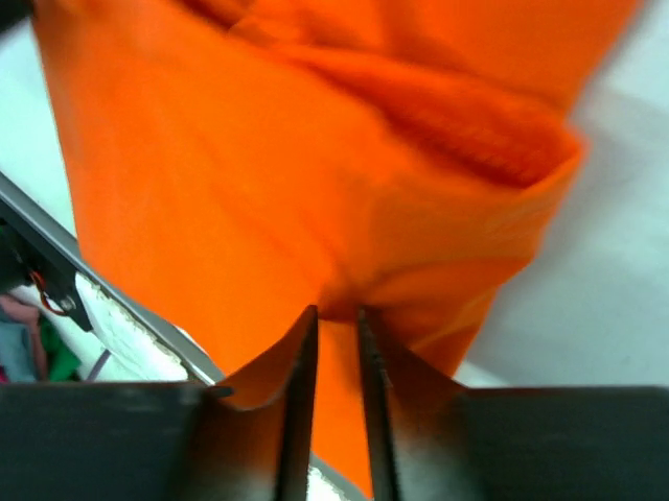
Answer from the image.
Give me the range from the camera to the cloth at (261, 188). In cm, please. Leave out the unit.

13.9

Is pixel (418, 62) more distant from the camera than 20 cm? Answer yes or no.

No.

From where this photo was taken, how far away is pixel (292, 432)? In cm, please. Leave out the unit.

9.3

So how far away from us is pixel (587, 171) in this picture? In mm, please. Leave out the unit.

95

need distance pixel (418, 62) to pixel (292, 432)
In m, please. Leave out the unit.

0.089

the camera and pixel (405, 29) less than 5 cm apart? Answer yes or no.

No.

